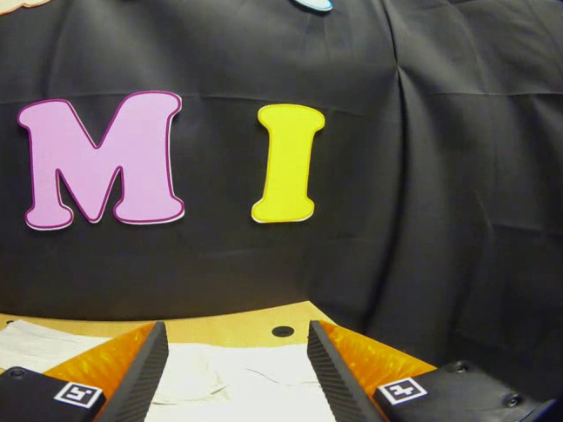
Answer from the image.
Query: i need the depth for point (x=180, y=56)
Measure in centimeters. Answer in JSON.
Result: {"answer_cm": 55.2}
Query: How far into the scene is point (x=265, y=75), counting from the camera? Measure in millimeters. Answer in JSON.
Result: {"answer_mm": 651}
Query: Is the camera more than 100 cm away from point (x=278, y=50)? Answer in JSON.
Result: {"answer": false}
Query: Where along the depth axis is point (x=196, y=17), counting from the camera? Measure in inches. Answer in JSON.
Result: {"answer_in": 21.1}
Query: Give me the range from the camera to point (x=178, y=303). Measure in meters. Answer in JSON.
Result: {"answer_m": 0.658}
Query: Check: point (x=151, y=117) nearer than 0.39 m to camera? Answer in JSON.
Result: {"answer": false}
